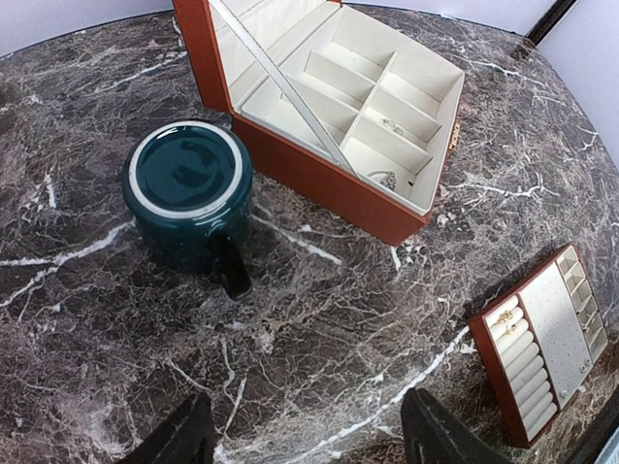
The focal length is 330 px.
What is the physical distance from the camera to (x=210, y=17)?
0.168 metres

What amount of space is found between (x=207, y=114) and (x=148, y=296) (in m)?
0.182

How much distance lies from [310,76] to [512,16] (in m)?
0.648

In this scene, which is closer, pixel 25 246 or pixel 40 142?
pixel 25 246

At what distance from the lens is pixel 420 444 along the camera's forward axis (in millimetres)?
68

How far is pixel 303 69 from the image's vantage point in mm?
336

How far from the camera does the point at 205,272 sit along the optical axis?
244 millimetres

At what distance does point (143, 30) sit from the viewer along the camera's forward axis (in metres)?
0.331

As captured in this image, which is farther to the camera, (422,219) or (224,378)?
(422,219)

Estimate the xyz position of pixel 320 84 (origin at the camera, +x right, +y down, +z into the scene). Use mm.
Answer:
(13, -162, 344)

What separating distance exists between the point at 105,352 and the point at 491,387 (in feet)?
1.126

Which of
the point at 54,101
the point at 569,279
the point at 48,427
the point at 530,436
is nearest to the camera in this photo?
the point at 48,427

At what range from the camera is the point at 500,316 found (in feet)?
0.902

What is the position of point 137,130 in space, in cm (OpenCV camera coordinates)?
(-16.4, -9.7, 27.9)

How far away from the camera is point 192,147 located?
0.629 ft

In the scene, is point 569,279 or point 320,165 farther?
point 569,279

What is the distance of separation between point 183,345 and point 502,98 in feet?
1.808

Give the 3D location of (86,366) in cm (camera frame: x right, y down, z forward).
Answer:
(-16.8, 10.2, 19.9)

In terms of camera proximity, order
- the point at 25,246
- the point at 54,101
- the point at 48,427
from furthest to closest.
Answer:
the point at 54,101 > the point at 25,246 > the point at 48,427

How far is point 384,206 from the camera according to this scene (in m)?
0.251

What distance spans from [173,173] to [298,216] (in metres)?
0.126

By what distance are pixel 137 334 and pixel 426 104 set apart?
395mm

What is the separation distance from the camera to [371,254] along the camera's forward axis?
0.948 feet
